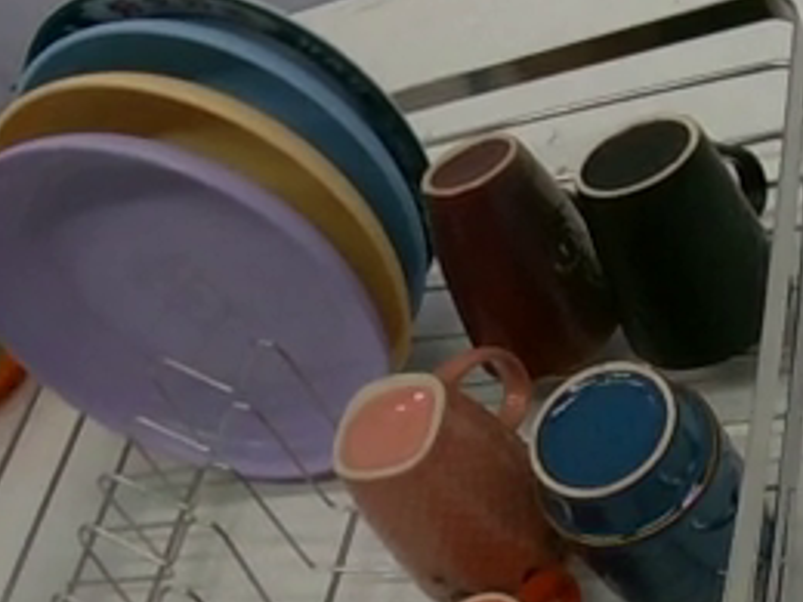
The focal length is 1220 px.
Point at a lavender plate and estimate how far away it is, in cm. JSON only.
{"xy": [149, 282], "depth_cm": 52.2}
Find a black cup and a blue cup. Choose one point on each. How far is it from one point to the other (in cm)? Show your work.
Black cup: pixel (662, 202), depth ≈ 42.7 cm
Blue cup: pixel (637, 464), depth ≈ 36.9 cm
Gap in the image plane ≈ 9.3 cm
Depth gap = 42.7 - 36.9 = 5.8 cm
Total distance = √(gap in the image plane² + depth gap²) = √(9.3² + 5.8²) = 11.0 cm
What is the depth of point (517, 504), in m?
0.429
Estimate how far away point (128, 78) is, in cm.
45.9
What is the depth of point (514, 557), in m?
0.434
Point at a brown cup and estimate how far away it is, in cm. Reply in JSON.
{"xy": [514, 242], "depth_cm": 46.9}
